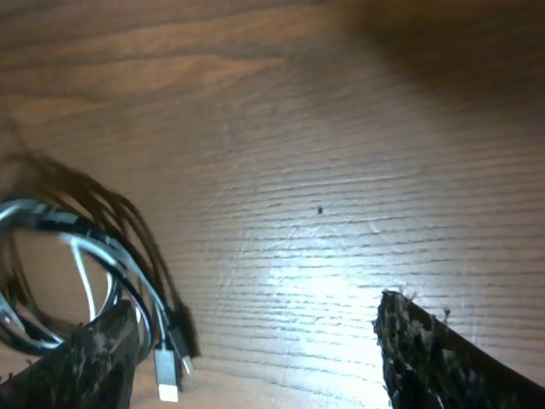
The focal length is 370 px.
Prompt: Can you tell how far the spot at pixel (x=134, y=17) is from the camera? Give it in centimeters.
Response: 18.2 centimeters

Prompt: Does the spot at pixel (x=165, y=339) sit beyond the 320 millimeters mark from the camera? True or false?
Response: false

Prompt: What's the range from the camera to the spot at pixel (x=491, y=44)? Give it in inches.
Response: 5.7 inches

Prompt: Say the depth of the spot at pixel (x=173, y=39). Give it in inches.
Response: 7.1 inches

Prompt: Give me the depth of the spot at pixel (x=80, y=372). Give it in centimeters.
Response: 6.6 centimeters

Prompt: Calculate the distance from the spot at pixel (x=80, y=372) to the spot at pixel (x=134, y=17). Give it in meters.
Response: 0.175 meters

